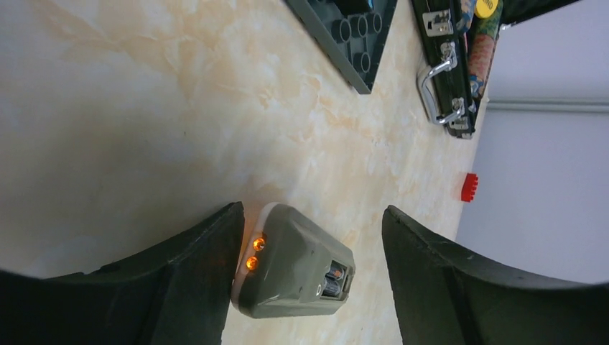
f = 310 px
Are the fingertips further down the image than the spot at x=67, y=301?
no

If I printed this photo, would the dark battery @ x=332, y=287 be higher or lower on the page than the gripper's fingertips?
lower

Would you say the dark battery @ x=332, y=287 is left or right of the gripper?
right

